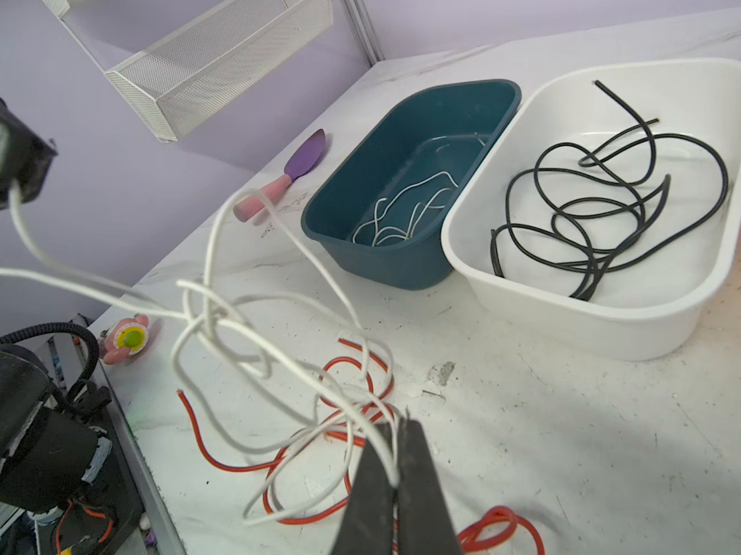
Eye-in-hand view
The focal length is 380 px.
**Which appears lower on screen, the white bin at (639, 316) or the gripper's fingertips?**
The gripper's fingertips.

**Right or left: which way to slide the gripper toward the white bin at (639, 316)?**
right

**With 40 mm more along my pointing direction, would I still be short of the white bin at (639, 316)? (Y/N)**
Y.

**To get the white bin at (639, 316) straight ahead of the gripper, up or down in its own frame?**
down

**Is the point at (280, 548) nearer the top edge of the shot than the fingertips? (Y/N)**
N.

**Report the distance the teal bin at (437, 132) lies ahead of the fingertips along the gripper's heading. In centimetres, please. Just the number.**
42.2

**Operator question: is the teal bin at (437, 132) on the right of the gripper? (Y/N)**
Y.

